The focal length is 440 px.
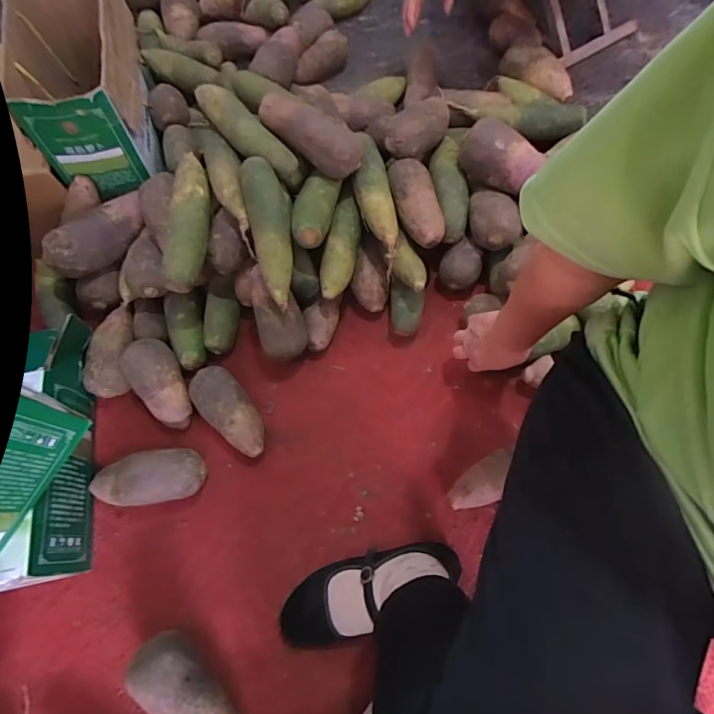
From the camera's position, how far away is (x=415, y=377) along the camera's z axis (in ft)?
2.329

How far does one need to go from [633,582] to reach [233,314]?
630 millimetres

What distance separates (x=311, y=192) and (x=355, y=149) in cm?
8.8

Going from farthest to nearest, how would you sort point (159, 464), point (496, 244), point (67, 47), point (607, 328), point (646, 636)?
point (67, 47), point (496, 244), point (159, 464), point (607, 328), point (646, 636)

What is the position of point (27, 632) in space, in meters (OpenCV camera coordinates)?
(-0.460, 0.385, 0.620)

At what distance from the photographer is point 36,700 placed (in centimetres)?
58.9

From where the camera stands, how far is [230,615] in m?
0.612

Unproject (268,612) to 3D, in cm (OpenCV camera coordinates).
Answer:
(-12.3, 35.2, 61.1)

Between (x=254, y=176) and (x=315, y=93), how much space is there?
24.6cm

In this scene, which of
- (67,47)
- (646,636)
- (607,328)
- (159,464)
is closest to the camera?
(646,636)

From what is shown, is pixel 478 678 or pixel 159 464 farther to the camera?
pixel 159 464

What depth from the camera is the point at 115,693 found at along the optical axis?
0.586 metres

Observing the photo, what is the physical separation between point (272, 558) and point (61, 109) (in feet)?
2.319

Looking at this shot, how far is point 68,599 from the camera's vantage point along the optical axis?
0.635 meters

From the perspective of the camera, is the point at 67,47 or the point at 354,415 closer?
the point at 354,415

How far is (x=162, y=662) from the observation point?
0.540m

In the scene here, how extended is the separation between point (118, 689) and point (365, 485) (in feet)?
1.376

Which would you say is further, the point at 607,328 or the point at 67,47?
the point at 67,47

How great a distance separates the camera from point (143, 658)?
53.5 cm

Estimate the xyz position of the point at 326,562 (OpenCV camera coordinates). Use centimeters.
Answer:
(-4.2, 28.6, 61.7)

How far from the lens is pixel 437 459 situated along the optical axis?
66.0cm

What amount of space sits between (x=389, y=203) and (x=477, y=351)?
262mm

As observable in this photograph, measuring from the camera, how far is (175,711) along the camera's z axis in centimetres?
52.3
